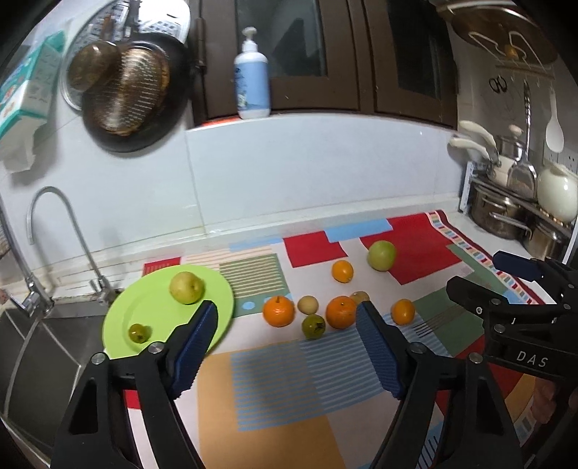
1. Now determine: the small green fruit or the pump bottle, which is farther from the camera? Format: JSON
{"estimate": "pump bottle"}
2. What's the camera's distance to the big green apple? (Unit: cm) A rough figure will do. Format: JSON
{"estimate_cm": 33}
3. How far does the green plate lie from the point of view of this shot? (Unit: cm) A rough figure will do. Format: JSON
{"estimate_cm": 29}
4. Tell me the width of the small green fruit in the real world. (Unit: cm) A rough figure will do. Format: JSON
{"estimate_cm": 3}
